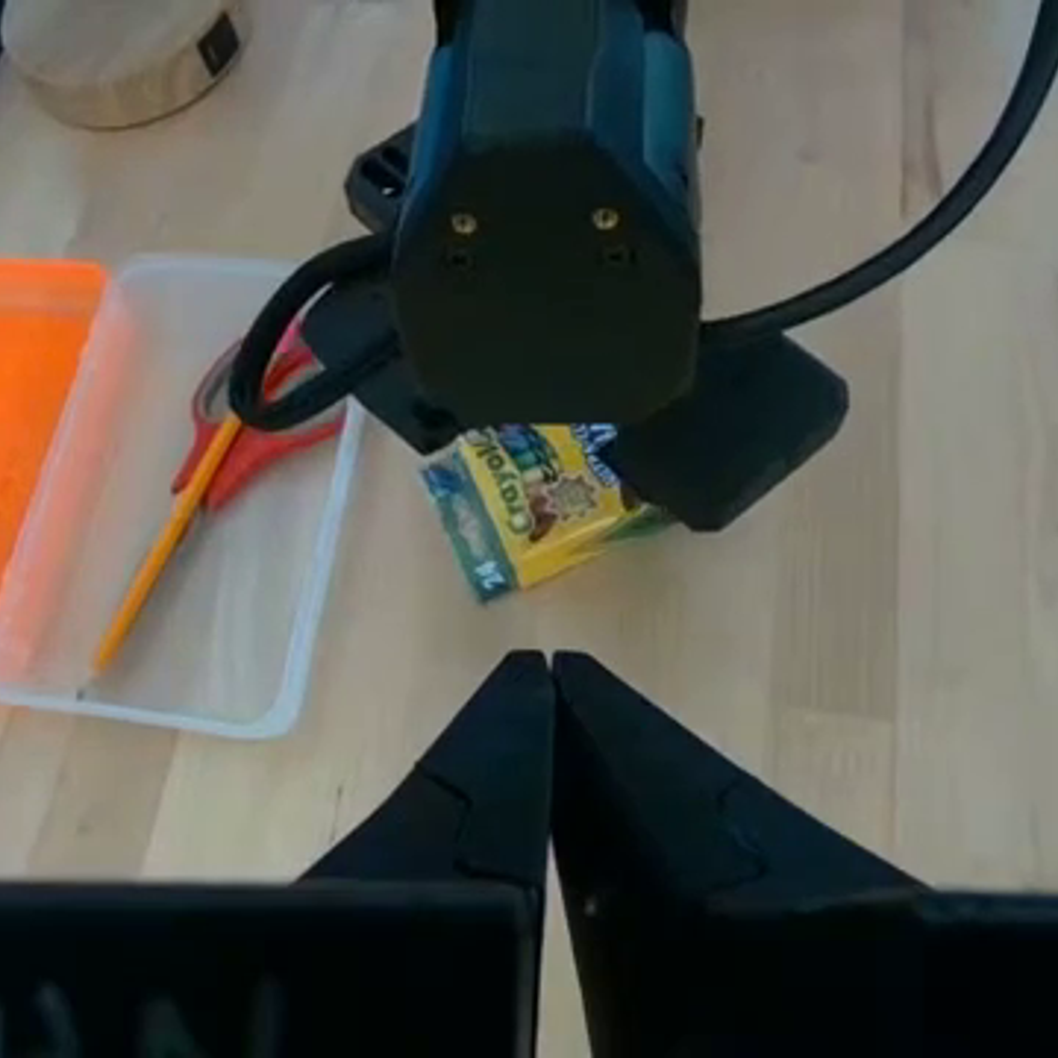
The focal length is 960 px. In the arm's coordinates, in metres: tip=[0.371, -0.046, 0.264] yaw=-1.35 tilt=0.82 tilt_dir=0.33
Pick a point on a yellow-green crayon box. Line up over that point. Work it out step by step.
Yellow-green crayon box: pixel (533, 504)
Where the gripper would land: (577, 915)
Gap right in the image ~ -0.009 m
Gap up in the image ~ 0.152 m
Image right, in the arm's axes = (cos(yaw), sin(yaw)) = (cos(-1.35), sin(-1.35)) = (0.219, -0.976)
Image up, in the arm's axes = (-sin(yaw), cos(yaw)) = (0.976, 0.219)
Move = gap right * image right + gap up * image up = -0.009 * (0.219, -0.976) + 0.152 * (0.976, 0.219) = (0.146, 0.042) m
Goal = tip + move = (0.371, -0.046) + (0.146, 0.042) = (0.517, -0.004) m
Length of the move = sqrt(0.146**2 + 0.042**2) = 0.152 m
Lined up before the move (within 0.02 m)? 0.152 >= 0.02, so no
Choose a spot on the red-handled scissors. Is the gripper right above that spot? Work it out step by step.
Red-handled scissors: pixel (248, 459)
Where the gripper would land: (577, 915)
Gap right in the image ~ -0.139 m
Gap up in the image ~ 0.194 m
Image right, in the arm's axes = (cos(yaw), sin(yaw)) = (cos(-1.35), sin(-1.35)) = (0.219, -0.976)
Image up, in the arm's axes = (-sin(yaw), cos(yaw)) = (0.976, 0.219)
Move = gap right * image right + gap up * image up = -0.139 * (0.219, -0.976) + 0.194 * (0.976, 0.219) = (0.159, 0.178) m
Goal = tip + move = (0.371, -0.046) + (0.159, 0.178) = (0.530, 0.132) m
Length of the move = sqrt(0.159**2 + 0.178**2) = 0.239 m
Lined up (within 0.02 m)? 0.239 >= 0.02, so no
